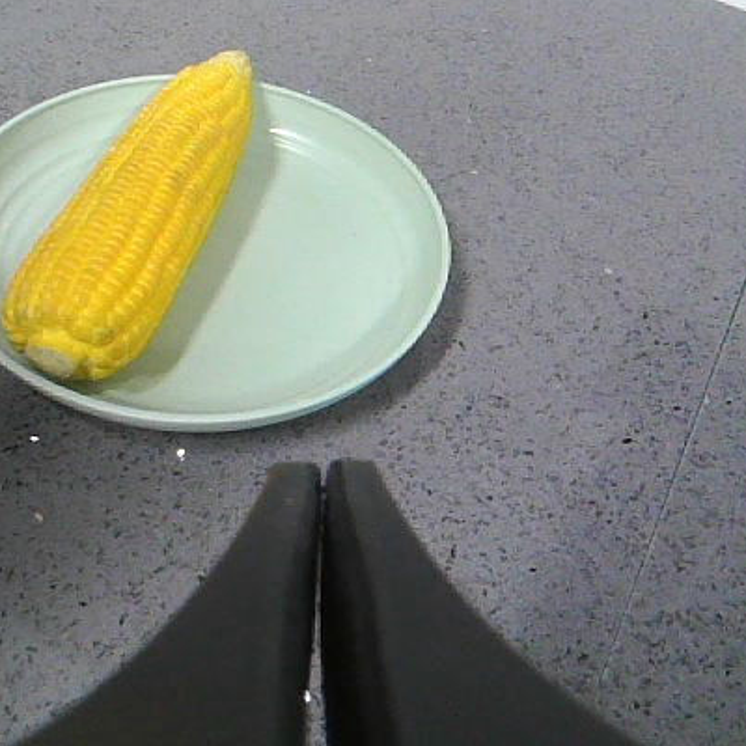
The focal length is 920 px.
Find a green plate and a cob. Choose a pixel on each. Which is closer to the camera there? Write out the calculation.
Green plate: pixel (316, 280), depth ≈ 36.9 cm
Cob: pixel (92, 291), depth ≈ 30.3 cm
Comparison: 30.3 < 36.9
Closer to the camera: cob
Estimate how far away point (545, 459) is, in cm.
33.1
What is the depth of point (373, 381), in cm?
34.5
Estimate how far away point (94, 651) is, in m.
0.268
